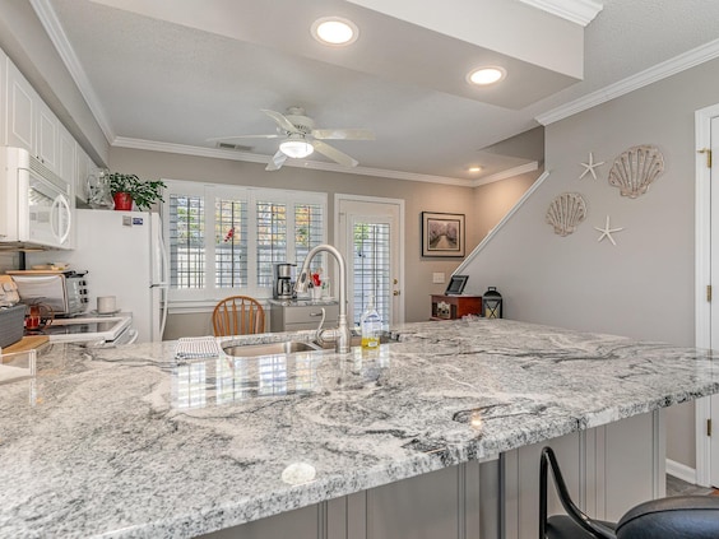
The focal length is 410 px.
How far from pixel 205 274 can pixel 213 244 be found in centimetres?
33

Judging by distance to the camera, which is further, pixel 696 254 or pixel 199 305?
pixel 199 305

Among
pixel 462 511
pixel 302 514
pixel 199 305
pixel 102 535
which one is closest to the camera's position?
pixel 102 535

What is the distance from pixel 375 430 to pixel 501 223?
10.7 ft

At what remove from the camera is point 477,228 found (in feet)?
18.3

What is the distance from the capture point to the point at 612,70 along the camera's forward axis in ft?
8.14

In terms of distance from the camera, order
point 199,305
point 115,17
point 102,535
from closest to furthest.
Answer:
point 102,535, point 115,17, point 199,305

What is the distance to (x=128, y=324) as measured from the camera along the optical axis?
9.26ft

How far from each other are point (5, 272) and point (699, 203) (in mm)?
4164

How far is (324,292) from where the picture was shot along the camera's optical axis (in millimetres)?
4553

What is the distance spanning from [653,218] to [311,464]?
2750 millimetres

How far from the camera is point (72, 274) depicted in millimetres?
2747

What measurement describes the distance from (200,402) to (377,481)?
485 millimetres

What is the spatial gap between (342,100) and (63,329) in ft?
7.44

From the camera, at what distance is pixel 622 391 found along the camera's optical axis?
0.97 m

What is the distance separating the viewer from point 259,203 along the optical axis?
449 centimetres

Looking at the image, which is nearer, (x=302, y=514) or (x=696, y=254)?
(x=302, y=514)

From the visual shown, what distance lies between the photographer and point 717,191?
220cm

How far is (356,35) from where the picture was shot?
1608 millimetres

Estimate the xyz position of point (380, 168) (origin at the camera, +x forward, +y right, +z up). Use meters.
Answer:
(4.97, 0.26, 1.23)

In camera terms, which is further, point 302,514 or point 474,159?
point 474,159

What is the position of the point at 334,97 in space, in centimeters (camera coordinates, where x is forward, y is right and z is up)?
(292, -17, 123)

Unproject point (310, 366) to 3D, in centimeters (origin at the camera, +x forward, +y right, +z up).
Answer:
(124, -15, -29)
